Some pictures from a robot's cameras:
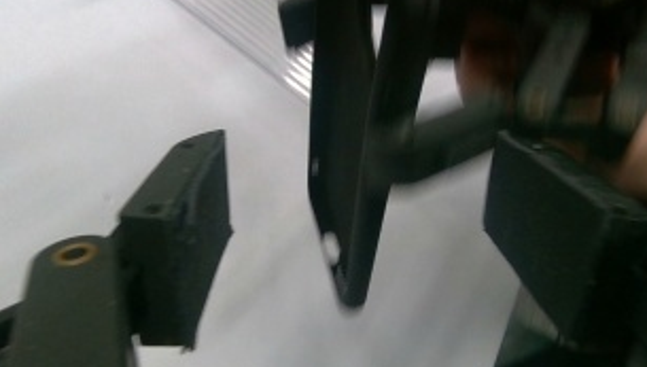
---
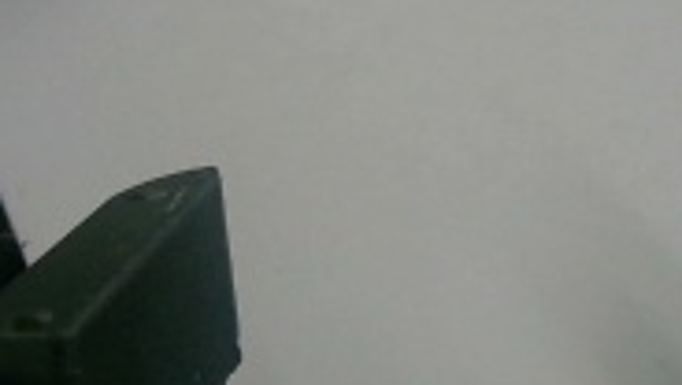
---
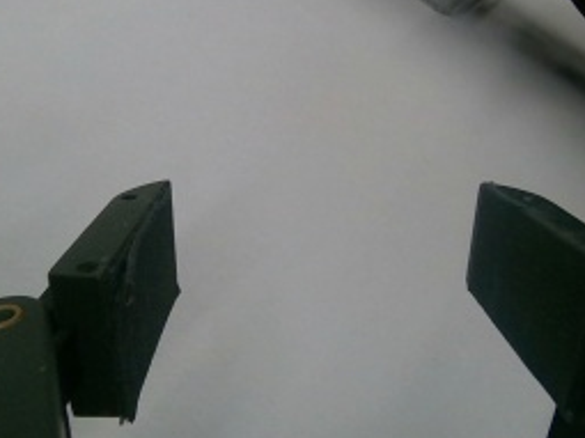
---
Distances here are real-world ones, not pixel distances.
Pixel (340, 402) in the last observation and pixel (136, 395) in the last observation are 0.112 m apart.
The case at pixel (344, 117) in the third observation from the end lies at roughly 0.183 m from the camera.
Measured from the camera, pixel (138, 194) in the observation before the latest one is 0.100 m away.
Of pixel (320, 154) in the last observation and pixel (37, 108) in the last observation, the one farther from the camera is pixel (320, 154) in the last observation.
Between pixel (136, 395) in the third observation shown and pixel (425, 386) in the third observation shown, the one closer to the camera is pixel (136, 395) in the third observation shown.
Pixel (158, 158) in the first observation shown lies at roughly 0.292 m from the camera.
